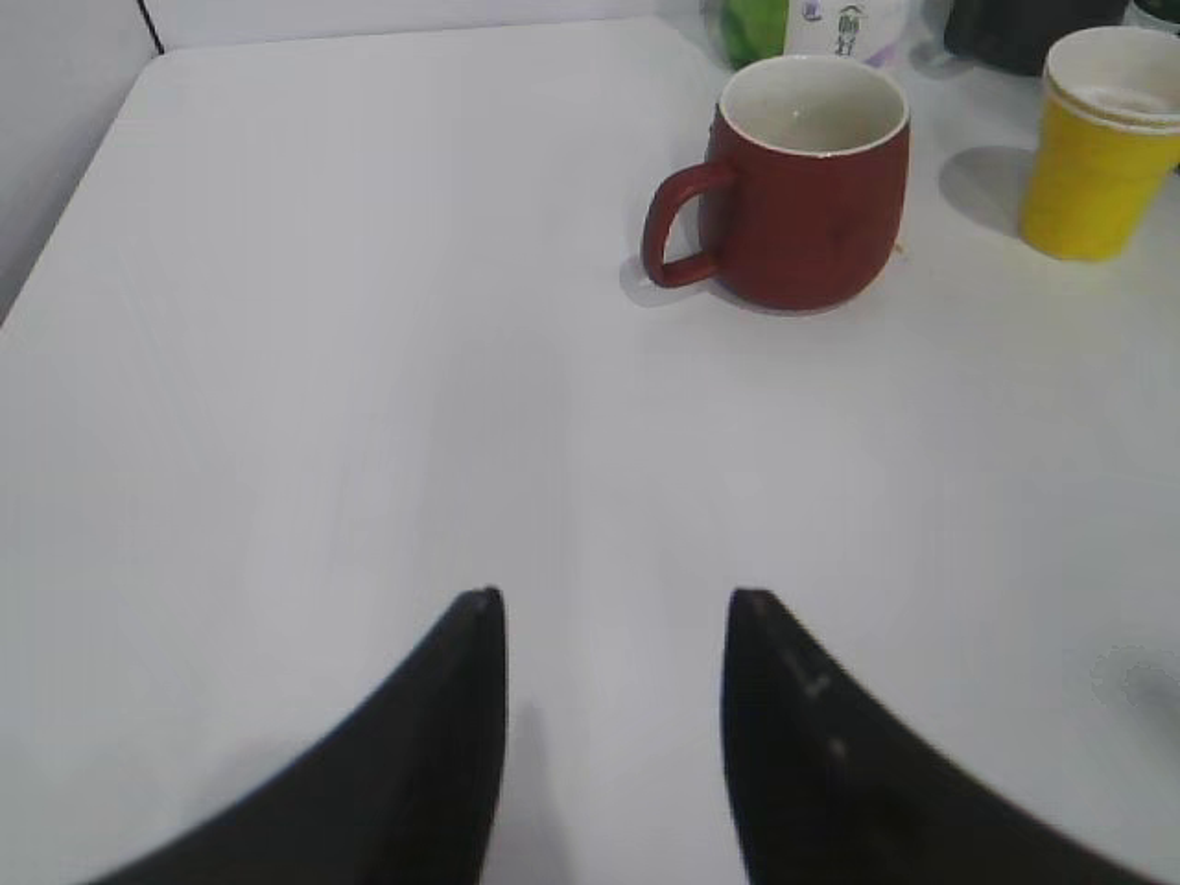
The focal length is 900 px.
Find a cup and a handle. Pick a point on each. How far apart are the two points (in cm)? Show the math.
Cup: at (801, 176), depth: about 35.7 cm
Handle: at (690, 183), depth: about 37.7 cm
Gap across the image: about 4.1 cm
Depth gap = 37.7 - 35.7 = 2.0 cm
Straight-line distance = sqrt(gap across the image^2 + depth gap^2) = sqrt(4.1^2 + 2.0^2) = 4.6 cm
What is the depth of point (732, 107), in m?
0.396
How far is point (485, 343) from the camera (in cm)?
40.8
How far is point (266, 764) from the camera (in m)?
0.285
